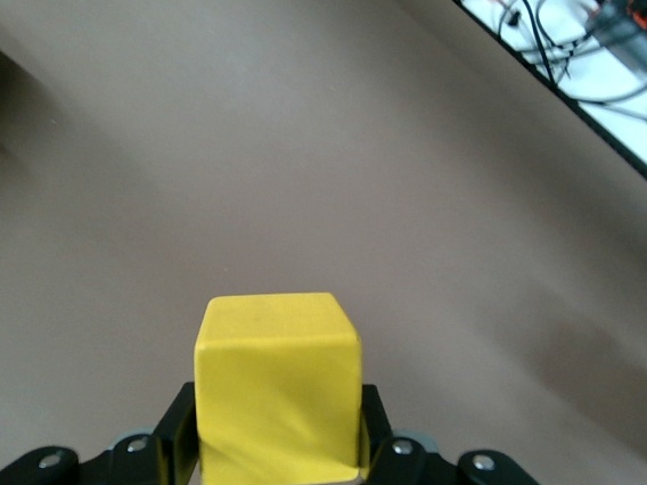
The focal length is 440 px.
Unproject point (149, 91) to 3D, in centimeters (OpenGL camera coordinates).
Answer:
(-20.9, 18.2, -52.5)

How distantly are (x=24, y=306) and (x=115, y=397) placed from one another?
6.55 inches

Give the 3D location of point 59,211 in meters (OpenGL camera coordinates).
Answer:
(-0.331, 0.039, -0.541)

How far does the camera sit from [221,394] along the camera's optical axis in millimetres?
129

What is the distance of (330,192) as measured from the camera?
537 mm

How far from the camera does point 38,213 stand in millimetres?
542

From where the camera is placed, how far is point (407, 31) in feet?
1.692

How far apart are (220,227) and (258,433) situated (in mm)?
432

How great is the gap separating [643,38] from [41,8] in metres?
0.703

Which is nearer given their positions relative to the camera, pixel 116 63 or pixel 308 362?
pixel 308 362

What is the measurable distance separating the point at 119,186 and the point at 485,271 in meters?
0.465

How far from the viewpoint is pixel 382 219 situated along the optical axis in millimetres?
540

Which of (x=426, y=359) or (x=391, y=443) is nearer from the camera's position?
(x=391, y=443)

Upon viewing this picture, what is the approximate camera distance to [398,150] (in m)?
0.531

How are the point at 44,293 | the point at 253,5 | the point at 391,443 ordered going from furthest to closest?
the point at 44,293, the point at 253,5, the point at 391,443

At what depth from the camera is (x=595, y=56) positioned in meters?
0.514

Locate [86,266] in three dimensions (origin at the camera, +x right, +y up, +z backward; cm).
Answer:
(-30.1, -3.1, -54.9)

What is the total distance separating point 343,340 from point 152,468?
6.1 centimetres

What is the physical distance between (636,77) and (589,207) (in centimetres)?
15.6

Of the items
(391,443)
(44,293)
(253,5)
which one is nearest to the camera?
(391,443)

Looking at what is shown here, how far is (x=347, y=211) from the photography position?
1.769 feet

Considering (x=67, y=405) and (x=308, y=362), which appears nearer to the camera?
(x=308, y=362)

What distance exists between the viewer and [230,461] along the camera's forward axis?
0.432 ft
